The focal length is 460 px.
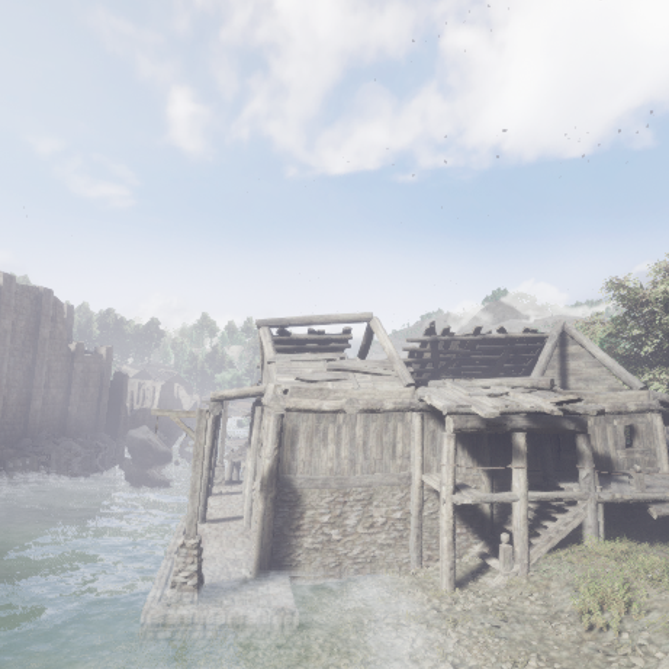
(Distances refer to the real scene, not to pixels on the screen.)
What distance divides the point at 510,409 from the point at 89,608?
13.6 m

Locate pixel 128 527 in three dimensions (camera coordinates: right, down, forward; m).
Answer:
(-9.79, 9.25, 21.03)

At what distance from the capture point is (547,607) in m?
11.8

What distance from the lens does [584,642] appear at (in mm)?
10065

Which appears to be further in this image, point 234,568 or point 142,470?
point 142,470

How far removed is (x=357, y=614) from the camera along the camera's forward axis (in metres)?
12.2

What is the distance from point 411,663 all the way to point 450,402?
6846 millimetres

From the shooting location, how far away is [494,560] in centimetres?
1437

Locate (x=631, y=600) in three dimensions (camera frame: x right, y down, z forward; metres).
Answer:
(6.79, 6.14, 10.55)

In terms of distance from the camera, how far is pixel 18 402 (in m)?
35.3

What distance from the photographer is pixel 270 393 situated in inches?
622

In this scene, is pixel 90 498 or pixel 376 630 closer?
pixel 376 630

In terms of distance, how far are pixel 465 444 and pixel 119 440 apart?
146 ft

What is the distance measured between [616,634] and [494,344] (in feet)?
47.9

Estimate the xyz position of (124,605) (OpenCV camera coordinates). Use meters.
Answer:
(-6.20, 8.04, 12.89)

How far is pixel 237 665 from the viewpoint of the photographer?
9.88 metres

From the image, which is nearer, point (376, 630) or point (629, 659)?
point (629, 659)

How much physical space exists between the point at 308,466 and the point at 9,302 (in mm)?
30569

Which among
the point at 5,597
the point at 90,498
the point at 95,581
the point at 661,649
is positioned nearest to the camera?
the point at 661,649

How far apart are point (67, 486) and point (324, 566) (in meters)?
21.6

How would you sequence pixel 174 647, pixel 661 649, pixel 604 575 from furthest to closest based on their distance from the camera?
pixel 604 575 → pixel 174 647 → pixel 661 649

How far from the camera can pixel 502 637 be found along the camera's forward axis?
1046cm

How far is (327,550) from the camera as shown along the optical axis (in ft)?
48.1
